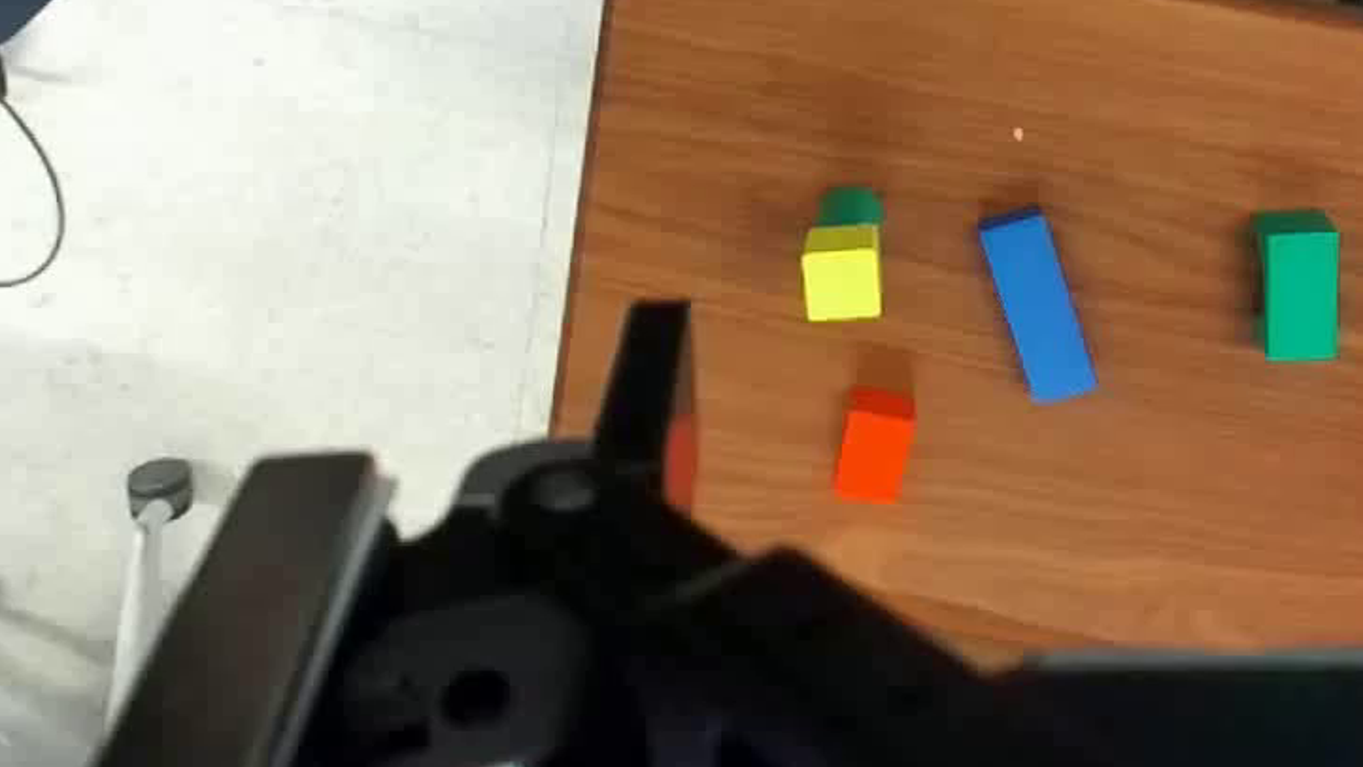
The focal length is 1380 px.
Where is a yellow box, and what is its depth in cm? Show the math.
Pixel: (837, 255)
Opposite edges: (839, 225), (843, 320)
Size in the image = sqrt((843 - 839)^2 + (320 - 225)^2) = 95 px
Physical size ≈ 3.8 cm
Depth = focal length * physical size / size in the image = 1380 * 3.8 / 95 = 55.2 cm
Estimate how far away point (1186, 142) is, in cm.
61.4
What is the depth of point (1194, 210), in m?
0.62
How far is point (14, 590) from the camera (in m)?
1.71
